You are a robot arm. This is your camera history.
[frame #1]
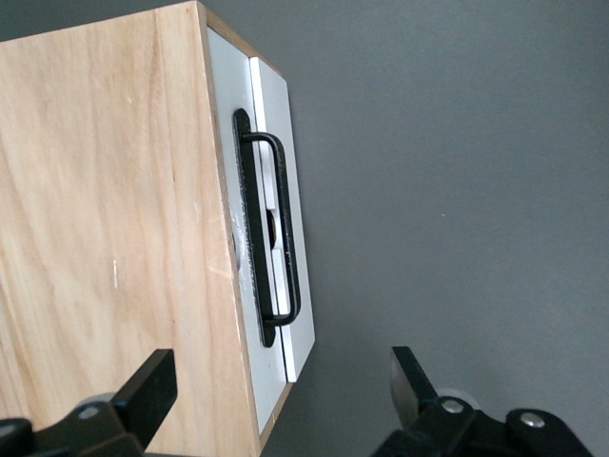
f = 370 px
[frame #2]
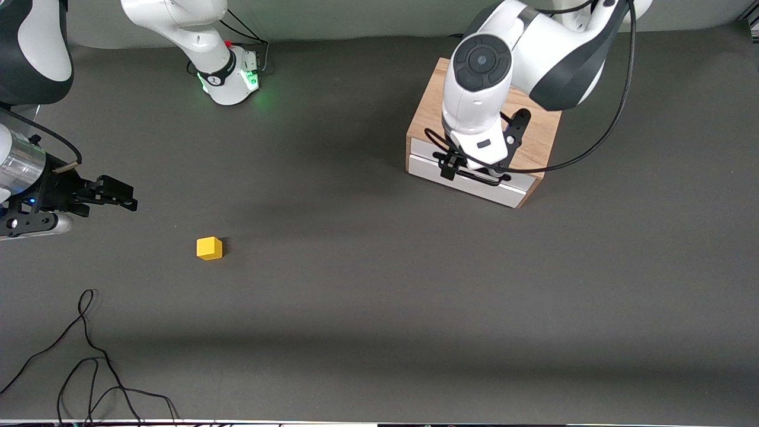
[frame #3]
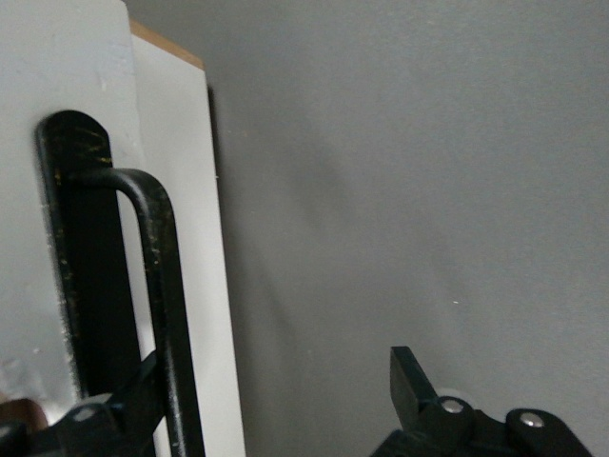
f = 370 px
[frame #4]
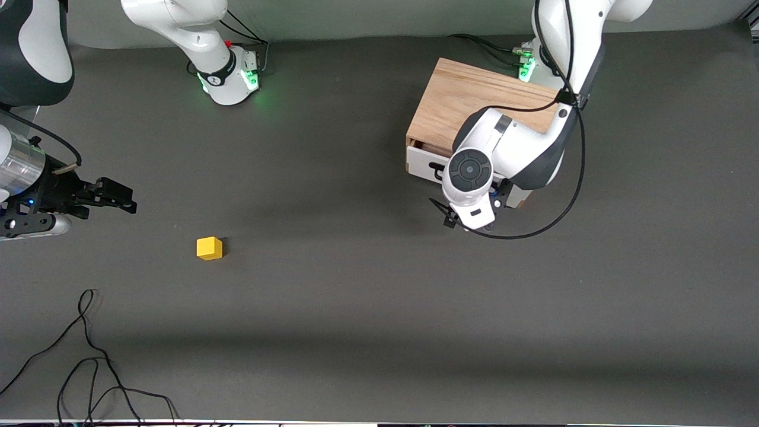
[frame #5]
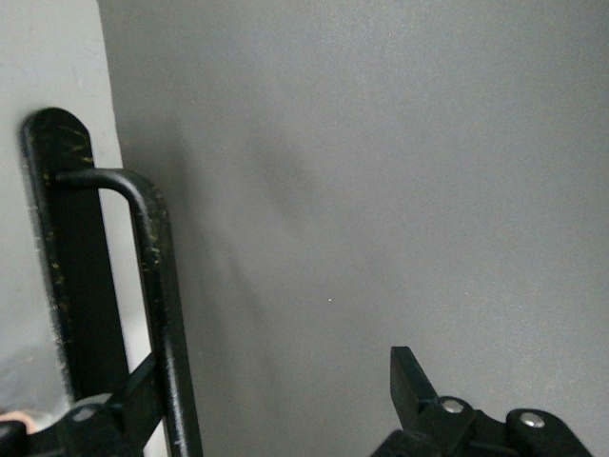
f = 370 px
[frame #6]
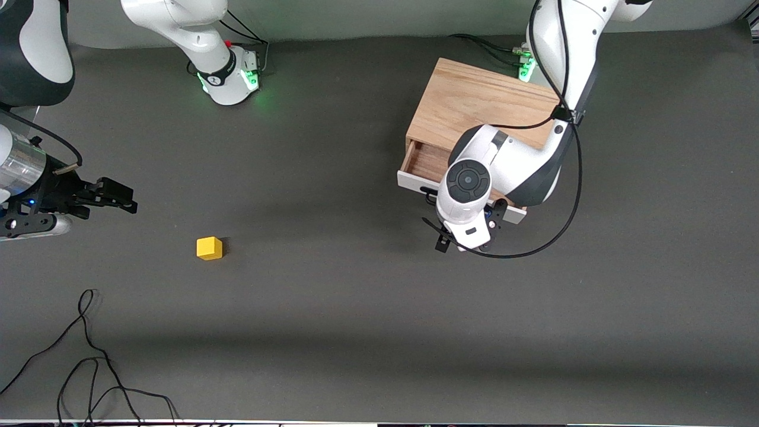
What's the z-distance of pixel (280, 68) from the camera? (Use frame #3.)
Looks like 0.27 metres.
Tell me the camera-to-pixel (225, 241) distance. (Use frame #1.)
Depth: 0.27 metres.
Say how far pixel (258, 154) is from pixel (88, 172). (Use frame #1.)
The distance is about 0.14 metres.
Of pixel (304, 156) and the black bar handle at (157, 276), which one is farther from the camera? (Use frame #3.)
Pixel (304, 156) is further away.
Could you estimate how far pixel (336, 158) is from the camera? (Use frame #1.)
Approximately 0.45 metres.
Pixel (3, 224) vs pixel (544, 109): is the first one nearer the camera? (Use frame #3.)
Yes
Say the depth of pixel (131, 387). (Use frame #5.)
I'd estimate 0.12 metres.
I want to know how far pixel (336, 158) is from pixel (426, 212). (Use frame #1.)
About 0.13 metres.
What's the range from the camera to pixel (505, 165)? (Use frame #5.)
Close to 0.25 metres.
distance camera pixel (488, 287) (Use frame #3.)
Close to 0.25 metres.
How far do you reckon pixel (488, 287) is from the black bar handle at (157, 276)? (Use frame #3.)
It's about 0.22 metres.
